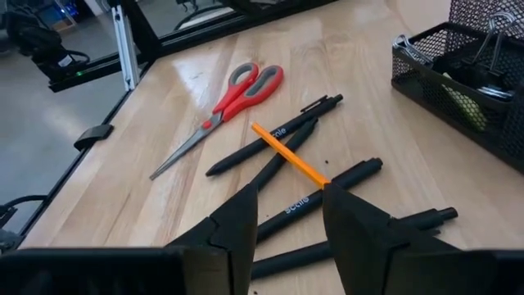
pointing at the organizer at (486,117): required horizontal and vertical move
Report lengths in cm. Use signs: + is right and down.
12.7, -1.7

pointing at the red-handled scissors: required horizontal and vertical move
Report lengths in cm. Use signs: + is right and down.
-2.6, -1.2

With 4cm more along my pointing direction, would I still be short of the organizer? Write 1 for yes and 0 for no.
1

